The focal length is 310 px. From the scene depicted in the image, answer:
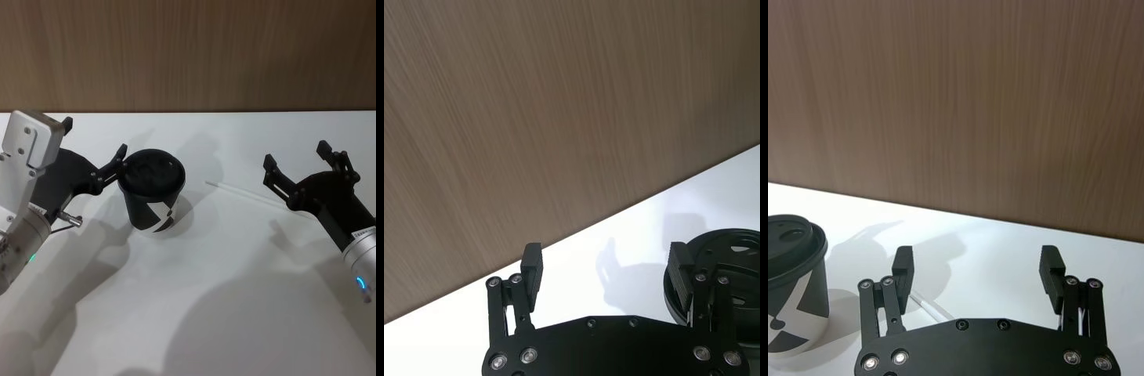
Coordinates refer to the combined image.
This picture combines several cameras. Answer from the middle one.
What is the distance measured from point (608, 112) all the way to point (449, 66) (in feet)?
0.61

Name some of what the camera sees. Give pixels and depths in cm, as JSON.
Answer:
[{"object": "lid", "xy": [753, 282], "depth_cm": 16.6}]

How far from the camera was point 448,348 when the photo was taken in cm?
32.2

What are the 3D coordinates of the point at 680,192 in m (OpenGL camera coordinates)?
(0.162, -0.008, -0.450)

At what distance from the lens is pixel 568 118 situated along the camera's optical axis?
1.235ft

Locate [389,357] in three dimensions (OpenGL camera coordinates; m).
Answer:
(-0.191, -0.178, -0.334)

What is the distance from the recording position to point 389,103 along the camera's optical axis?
307 millimetres

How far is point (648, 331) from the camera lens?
0.367 ft

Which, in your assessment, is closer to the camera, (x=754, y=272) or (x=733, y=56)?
(x=754, y=272)

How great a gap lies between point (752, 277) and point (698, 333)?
0.275 ft

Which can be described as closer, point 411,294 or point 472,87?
point 472,87

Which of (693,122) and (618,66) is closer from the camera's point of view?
(618,66)

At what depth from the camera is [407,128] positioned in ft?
1.05

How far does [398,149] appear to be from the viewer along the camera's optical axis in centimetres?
32.3

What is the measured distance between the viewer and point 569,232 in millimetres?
434

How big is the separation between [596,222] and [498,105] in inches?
8.18

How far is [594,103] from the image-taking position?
381 mm

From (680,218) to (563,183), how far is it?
16.1cm
